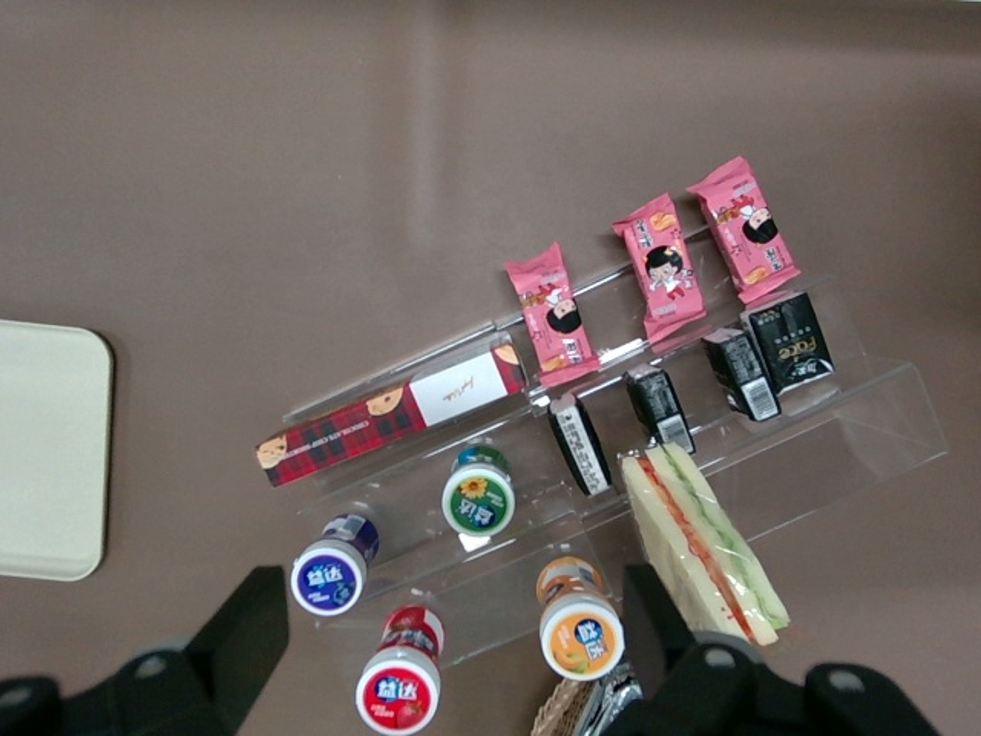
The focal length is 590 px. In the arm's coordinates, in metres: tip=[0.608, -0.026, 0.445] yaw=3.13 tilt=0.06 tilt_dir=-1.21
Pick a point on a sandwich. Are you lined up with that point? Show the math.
Sandwich: pixel (710, 571)
Going straight down, the gripper lands at: (496, 401)
Gap right in the picture ~ 0.143 m
Gap up in the picture ~ -0.101 m
Picture right, in the arm's axes = (cos(yaw), sin(yaw)) = (cos(3.13), sin(3.13)) = (-1.000, 0.012)
Picture up, in the arm's axes = (-sin(yaw), cos(yaw)) = (-0.012, -1.000)
Move = gap right * picture right + gap up * picture up = 0.143 * (-1.000, 0.012) + (-0.101) * (-0.012, -1.000) = (-0.142, 0.103) m
Target = tip + move = (0.608, -0.026) + (-0.142, 0.103) = (0.466, 0.077) m
Distance to move = sqrt((-0.142)**2 + 0.103**2) = 0.175 m
Lined up (within 0.02 m)? 0.175 >= 0.02, so no
